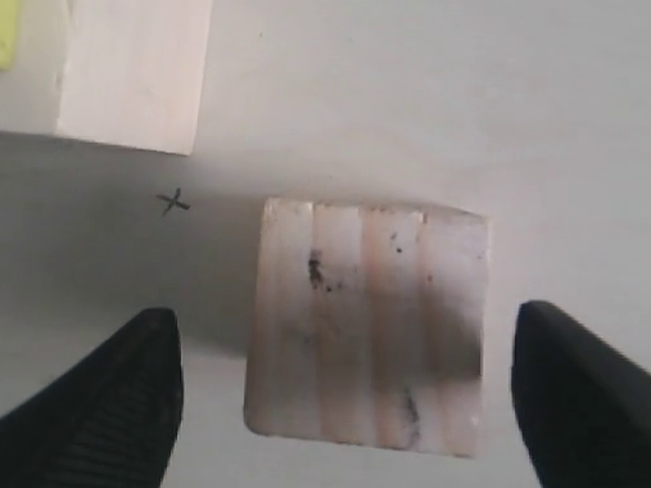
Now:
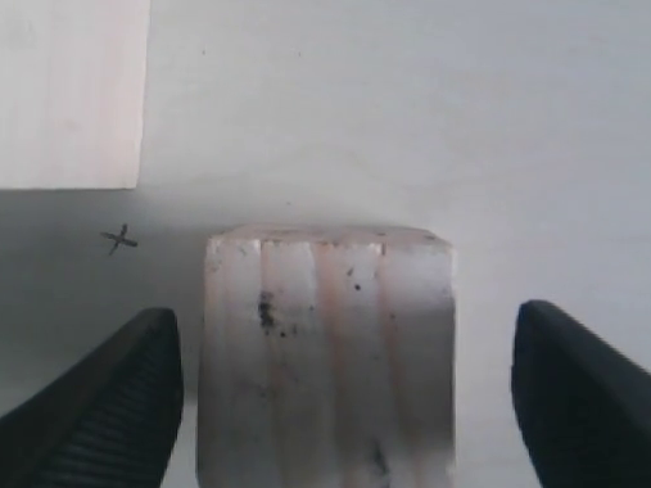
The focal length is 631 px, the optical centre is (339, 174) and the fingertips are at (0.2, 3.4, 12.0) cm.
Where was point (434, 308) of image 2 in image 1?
[469, 273]
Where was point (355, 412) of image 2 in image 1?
[390, 363]
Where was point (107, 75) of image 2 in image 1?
[177, 50]
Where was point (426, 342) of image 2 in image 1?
[460, 302]
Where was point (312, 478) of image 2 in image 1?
[349, 420]
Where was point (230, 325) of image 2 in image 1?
[281, 277]
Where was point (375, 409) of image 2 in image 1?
[409, 360]
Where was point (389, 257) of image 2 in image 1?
[430, 225]
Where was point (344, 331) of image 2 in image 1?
[384, 289]
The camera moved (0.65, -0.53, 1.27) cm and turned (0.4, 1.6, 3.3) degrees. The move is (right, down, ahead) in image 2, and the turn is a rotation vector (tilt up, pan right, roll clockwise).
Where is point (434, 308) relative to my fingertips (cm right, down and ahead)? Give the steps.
In image 1: (469, 273)
Lens distortion: small
With the camera's turn undone = (469, 273) rotated by (-0.4, -1.6, -3.3) degrees = (456, 270)
Parallax in y = 270 − 308 = -38 px
Pixels from centre = 270 − 174 = 96 px
Depth = (focal length × move down − pixels from centre × move ahead) / parallax = (631 × (-0.53) − 96 × 1.27) / (-38) = (-334.43 − 121.92) / (-38) = -456.35 / (-38) = 12.0 cm
Right of the camera = (x − centre x) × depth / focal length = (434 − 339) × 12.0 / 631 = 1.8 cm
Down from the camera = (y − centre y) × depth / focal length = (308 − 174) × 12.0 / 631 = 2.5 cm
Offset = (right, down, depth) − fingertips = (1.8, 2.5, 12.0) − (0.2, 3.4, 12.0) = (1.6, -0.9, 0.0) cm
Is that point where the fingertips would close? yes
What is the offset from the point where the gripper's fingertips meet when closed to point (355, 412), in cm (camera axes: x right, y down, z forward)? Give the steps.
In image 1: (390, 363)
Lens distortion: small
With the camera's turn undone = (390, 363) rotated by (-0.4, -1.6, -3.3) degrees = (383, 365)
Parallax in y = 365 − 412 = -47 px
Pixels from centre = 365 − 174 = 191 px
Depth = (focal length × move down − pixels from centre × move ahead) / parallax = (631 × (-0.53) − 191 × 1.27) / (-47) = (-334.43 − 242.57) / (-47) = -577 / (-47) = 12.3 cm
Right of the camera = (x − centre x) × depth / focal length = (355 − 339) × 12.3 / 631 = 0.3 cm
Down from the camera = (y − centre y) × depth / focal length = (412 − 174) × 12.3 / 631 = 4.6 cm
Offset = (right, down, depth) − fingertips = (0.3, 4.6, 12.3) − (0.2, 3.4, 12.0) = (0.1, 1.2, 0.3) cm
Is that point where the fingertips would close? maybe
